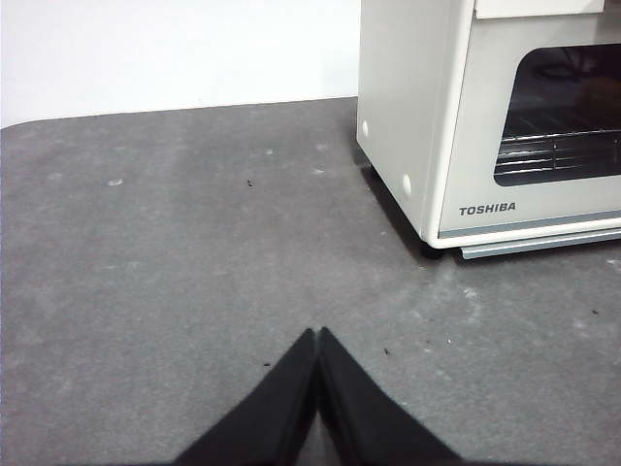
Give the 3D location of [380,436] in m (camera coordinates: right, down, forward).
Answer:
(0.010, 0.032, 0.070)

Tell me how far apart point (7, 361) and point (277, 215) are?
9.22 inches

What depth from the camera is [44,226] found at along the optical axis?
0.411m

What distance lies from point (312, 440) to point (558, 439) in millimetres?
125

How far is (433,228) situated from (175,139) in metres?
0.412

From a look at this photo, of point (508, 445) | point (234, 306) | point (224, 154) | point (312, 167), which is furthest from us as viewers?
point (224, 154)

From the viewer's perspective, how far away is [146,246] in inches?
14.98

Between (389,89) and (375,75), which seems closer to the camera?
(389,89)

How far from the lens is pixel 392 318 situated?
0.984 ft

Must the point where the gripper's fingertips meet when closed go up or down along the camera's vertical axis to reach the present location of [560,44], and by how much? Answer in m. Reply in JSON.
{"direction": "up", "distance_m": 0.138}

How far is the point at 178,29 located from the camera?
2.097 ft

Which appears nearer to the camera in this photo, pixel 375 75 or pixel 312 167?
pixel 375 75

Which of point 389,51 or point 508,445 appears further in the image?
point 389,51

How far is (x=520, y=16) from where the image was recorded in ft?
0.782

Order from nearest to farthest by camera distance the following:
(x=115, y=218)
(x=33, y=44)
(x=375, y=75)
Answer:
(x=375, y=75) < (x=115, y=218) < (x=33, y=44)

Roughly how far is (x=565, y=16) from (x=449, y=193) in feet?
0.385

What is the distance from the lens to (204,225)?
40.7 cm

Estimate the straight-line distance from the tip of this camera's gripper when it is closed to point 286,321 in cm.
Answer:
18.0

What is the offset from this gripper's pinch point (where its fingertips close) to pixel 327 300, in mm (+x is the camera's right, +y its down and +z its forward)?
(6, 18, 193)

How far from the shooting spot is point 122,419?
239 mm

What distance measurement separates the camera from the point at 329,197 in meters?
0.449

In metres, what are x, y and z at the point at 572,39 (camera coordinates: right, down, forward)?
(0.145, -0.111, 0.251)

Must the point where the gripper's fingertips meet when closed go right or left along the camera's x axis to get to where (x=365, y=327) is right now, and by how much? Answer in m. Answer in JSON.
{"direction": "right", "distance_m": 0.030}

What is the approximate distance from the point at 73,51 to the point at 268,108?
0.285 metres

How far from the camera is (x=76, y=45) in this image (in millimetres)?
624

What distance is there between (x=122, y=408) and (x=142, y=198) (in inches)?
10.16

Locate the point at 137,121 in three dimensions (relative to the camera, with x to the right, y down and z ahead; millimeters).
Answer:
(-269, -167, 659)
